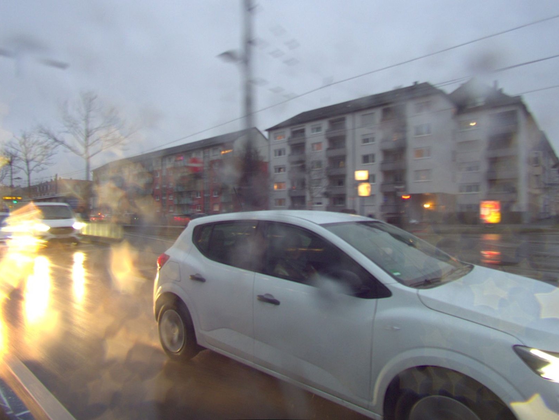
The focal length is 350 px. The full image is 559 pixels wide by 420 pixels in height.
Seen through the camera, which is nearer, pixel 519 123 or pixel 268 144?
pixel 519 123

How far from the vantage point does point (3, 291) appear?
11.2 meters

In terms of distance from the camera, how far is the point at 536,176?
170ft

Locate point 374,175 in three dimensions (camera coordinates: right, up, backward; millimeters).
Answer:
(12409, 4435, -46161)

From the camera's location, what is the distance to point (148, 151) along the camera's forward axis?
40.5ft

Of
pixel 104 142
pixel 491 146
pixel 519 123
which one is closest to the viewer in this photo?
pixel 104 142

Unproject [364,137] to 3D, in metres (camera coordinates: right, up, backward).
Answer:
(11.35, 9.42, -46.97)

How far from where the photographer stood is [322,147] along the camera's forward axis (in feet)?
168

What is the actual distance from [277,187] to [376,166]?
1729 centimetres

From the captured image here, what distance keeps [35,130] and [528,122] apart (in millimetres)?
56684

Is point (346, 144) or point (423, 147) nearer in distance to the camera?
point (423, 147)

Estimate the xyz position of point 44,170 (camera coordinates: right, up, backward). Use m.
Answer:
(-20.52, 3.35, -29.87)

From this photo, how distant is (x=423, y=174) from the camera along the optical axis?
4194cm

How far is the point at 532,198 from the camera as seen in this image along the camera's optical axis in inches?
1993

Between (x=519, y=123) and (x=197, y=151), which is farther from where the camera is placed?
(x=197, y=151)

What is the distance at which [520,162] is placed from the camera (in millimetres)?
41602

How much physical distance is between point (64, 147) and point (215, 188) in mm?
12610

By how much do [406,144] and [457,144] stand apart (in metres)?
8.10

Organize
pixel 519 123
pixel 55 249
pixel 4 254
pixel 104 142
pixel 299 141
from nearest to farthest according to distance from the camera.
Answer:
pixel 4 254 → pixel 55 249 → pixel 104 142 → pixel 519 123 → pixel 299 141

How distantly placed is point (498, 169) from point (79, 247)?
153ft

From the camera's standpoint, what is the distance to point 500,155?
4238cm

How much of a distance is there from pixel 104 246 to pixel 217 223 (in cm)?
1428

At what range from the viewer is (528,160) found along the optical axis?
48201mm
